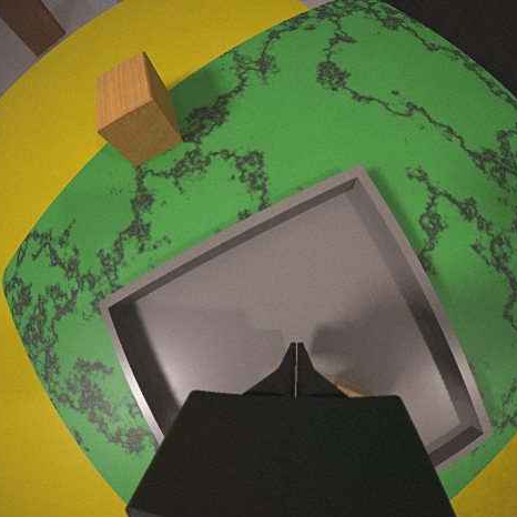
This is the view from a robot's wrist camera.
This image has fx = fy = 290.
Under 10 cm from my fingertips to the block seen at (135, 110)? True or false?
false
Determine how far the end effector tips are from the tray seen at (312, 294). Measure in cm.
4.3 cm
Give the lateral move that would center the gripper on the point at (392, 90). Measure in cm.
8.6 cm right
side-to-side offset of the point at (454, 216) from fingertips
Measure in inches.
4.8 in right
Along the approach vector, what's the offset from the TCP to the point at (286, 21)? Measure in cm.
13.6 cm
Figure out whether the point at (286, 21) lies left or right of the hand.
left
